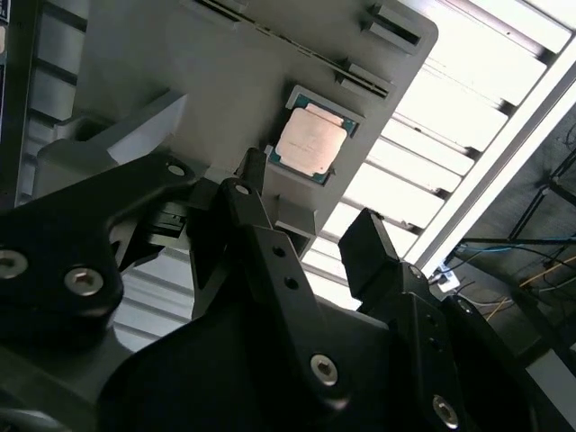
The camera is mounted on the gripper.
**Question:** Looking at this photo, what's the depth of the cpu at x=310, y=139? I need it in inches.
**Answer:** 10.1 inches

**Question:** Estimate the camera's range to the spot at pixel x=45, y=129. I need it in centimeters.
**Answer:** 27.8 centimeters

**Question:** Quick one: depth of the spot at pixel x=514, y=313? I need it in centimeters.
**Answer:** 145.2 centimeters

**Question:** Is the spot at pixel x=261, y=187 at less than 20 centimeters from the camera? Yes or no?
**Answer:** yes

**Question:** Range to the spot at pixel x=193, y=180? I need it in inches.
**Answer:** 4.3 inches

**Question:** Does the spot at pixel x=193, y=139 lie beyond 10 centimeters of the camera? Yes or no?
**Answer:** yes

